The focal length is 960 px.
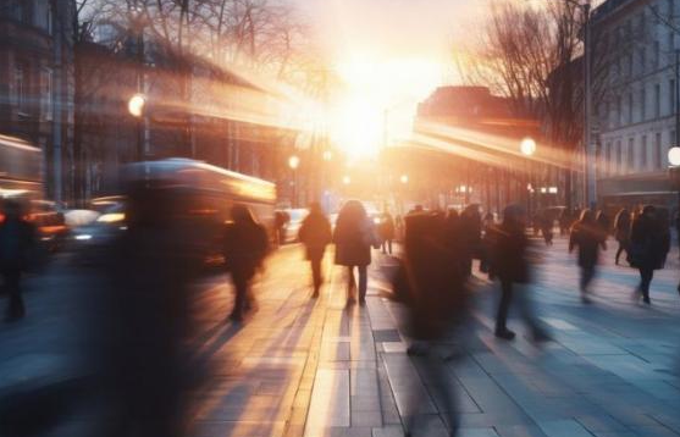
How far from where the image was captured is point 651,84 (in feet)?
226

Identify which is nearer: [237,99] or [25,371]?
[25,371]

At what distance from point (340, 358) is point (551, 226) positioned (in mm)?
34225

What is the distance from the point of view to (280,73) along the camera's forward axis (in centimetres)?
4853

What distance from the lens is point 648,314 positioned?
15310 millimetres

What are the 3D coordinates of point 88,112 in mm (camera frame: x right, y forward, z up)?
(-10670, 40704, 4482)

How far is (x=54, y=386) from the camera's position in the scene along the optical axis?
5.52 meters

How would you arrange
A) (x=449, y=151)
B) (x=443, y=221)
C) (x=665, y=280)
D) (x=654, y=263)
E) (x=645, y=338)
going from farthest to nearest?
(x=449, y=151)
(x=665, y=280)
(x=654, y=263)
(x=645, y=338)
(x=443, y=221)

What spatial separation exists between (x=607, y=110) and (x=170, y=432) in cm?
6425

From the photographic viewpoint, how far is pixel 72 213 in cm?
3371

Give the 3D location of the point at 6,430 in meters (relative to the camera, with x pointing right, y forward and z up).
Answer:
(-1.83, 5.29, -1.16)

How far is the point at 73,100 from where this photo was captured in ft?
119

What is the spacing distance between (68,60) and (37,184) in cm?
1259

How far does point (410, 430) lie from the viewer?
673cm

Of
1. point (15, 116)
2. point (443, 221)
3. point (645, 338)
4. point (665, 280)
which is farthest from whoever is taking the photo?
point (15, 116)

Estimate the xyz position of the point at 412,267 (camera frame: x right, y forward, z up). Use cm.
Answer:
(51, 674, -35)

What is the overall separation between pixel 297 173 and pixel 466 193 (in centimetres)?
1725

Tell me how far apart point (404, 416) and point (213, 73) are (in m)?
39.3

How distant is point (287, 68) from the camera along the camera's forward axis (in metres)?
48.5

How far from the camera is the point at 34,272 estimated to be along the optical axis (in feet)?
51.0

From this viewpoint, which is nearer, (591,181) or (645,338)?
(645,338)

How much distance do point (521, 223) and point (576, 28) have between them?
28.3 metres

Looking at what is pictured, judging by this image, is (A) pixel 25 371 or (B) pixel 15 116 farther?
(B) pixel 15 116
